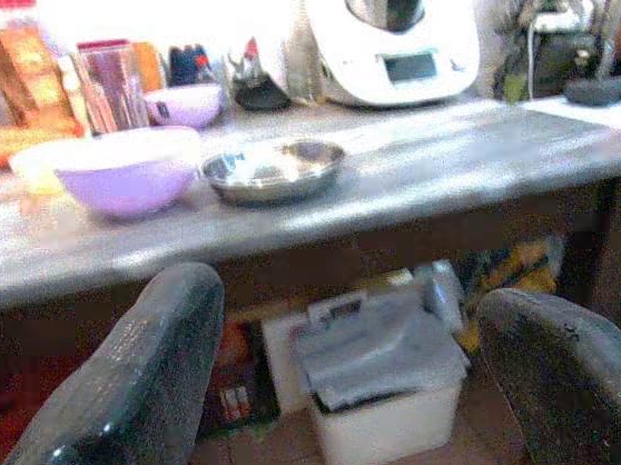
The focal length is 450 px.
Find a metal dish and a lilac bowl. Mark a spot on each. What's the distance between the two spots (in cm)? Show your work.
Metal dish: pixel (274, 182), depth ≈ 41.5 cm
Lilac bowl: pixel (130, 172), depth ≈ 39.7 cm
Offset across the image ≈ 12.5 cm
Depth offset = 41.5 - 39.7 = 1.8 cm
Total distance = √(offset across the image² + depth offset²) = √(12.5² + 1.8²) = 12.6 cm
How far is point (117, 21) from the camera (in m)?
0.869
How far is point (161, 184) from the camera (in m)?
0.420
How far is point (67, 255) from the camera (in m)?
0.390
